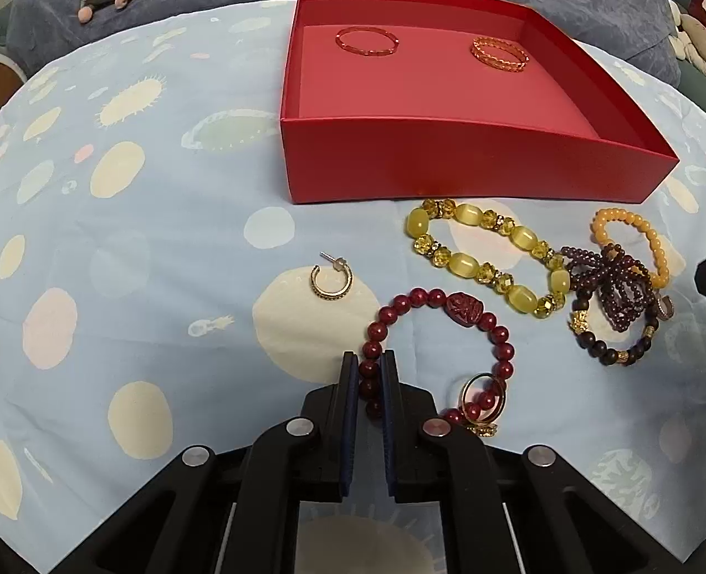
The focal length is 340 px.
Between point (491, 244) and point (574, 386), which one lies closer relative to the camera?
point (574, 386)

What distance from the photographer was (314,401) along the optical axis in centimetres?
9.5

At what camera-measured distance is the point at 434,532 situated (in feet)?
0.33

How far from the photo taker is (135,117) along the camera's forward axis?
0.20 metres

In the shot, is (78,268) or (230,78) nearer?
(78,268)

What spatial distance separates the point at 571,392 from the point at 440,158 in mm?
120

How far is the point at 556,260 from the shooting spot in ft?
0.48

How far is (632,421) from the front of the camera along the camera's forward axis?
0.12m

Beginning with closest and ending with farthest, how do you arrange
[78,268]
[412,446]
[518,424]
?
[412,446] < [518,424] < [78,268]

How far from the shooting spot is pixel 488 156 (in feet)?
0.45

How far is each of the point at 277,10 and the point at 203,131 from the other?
0.795ft

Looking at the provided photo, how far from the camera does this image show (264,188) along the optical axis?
165 mm

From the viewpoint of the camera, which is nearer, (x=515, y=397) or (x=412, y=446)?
(x=412, y=446)

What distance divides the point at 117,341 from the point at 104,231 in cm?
6.8

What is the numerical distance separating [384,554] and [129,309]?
149 millimetres

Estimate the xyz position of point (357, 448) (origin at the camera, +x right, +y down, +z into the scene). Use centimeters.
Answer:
(0.1, 5.9, 11.5)

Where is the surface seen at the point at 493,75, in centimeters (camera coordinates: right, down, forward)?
(11.7, -17.8, 23.0)

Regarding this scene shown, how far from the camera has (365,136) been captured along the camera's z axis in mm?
125

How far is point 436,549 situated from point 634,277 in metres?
0.16

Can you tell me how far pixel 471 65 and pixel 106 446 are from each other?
35.5 centimetres

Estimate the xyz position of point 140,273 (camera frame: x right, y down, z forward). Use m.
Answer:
(-0.103, -0.005, 0.142)

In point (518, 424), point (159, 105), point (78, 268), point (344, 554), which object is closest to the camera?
point (344, 554)

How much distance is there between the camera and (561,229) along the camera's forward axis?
16.1cm
